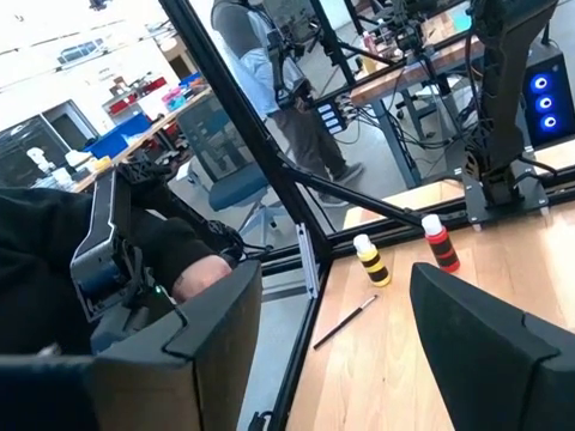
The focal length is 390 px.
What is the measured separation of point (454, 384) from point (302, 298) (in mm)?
715

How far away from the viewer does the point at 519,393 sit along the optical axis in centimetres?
6.1

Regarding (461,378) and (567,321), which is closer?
(461,378)

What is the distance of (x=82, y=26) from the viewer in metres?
4.959

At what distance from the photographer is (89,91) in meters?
5.025

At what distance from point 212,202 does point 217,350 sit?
2.723 metres

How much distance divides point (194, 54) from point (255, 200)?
86.89 inches

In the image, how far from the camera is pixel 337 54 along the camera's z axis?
1.977 m

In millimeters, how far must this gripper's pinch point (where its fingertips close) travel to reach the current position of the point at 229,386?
44

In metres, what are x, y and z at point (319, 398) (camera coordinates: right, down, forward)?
(0.047, 0.266, 0.564)

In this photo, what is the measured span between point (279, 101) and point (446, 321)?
187.0 cm

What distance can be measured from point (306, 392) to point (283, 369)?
7.6 cm

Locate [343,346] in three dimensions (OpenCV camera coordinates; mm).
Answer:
(90, 210, 621)

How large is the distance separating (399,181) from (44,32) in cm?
467.0

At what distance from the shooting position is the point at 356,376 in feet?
1.838

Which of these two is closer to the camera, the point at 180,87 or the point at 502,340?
the point at 502,340

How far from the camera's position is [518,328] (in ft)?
0.216

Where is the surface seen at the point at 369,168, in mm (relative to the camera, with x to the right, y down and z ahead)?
(632, -364, 2958)

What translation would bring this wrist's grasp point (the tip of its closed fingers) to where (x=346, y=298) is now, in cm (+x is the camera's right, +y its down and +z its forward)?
(9.4, 13.4, 59.9)

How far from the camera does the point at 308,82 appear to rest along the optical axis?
2071 mm

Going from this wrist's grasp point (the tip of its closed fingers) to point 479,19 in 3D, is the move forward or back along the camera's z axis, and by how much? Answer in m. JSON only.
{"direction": "forward", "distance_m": 0.315}

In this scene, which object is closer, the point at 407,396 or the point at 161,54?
the point at 407,396

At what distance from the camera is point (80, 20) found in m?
4.949

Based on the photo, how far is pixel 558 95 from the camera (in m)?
1.999

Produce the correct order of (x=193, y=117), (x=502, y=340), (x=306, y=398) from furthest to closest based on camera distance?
(x=193, y=117)
(x=306, y=398)
(x=502, y=340)

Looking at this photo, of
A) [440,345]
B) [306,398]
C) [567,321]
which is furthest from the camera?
[306,398]

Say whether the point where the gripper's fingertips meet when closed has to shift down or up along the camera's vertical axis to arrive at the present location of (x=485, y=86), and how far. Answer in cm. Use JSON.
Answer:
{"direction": "up", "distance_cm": 19.3}
